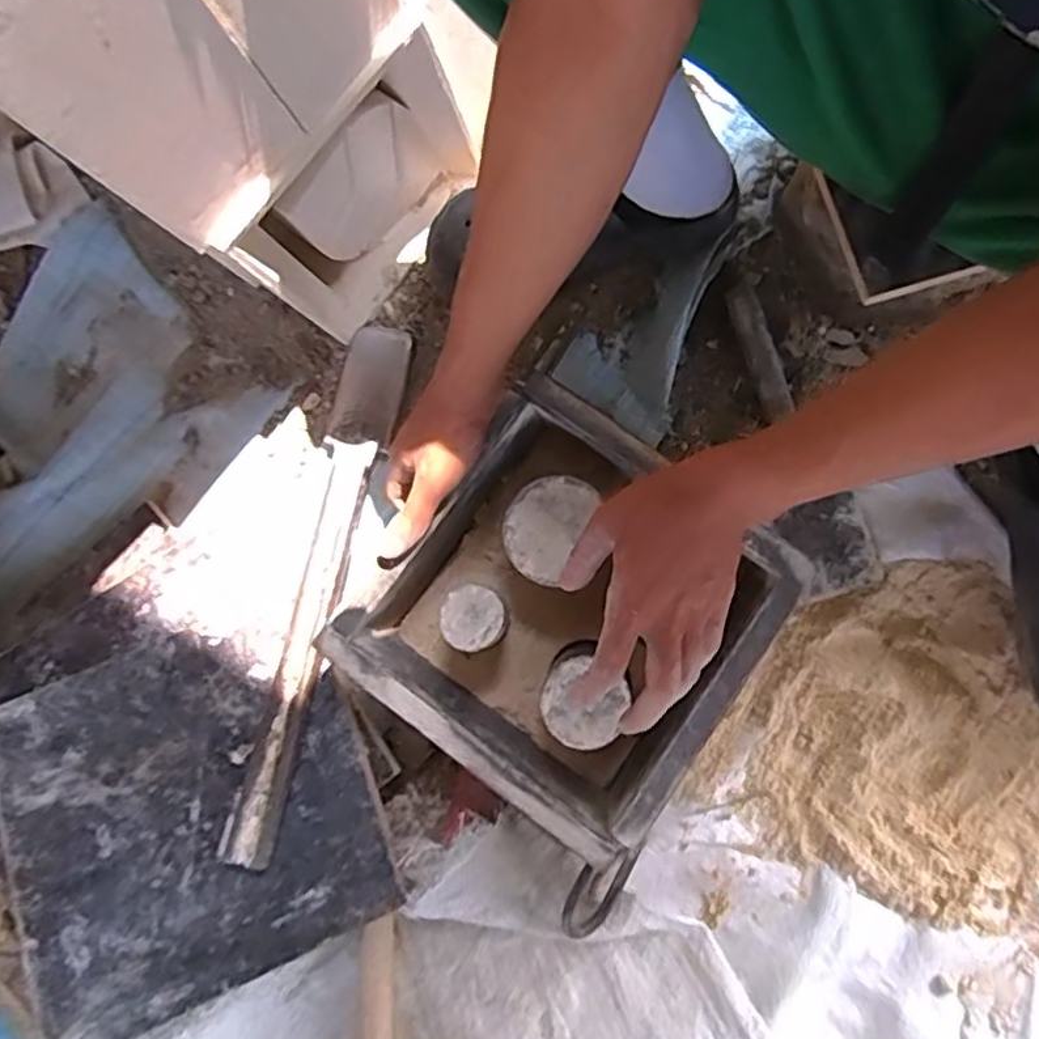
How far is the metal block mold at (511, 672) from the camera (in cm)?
53.9
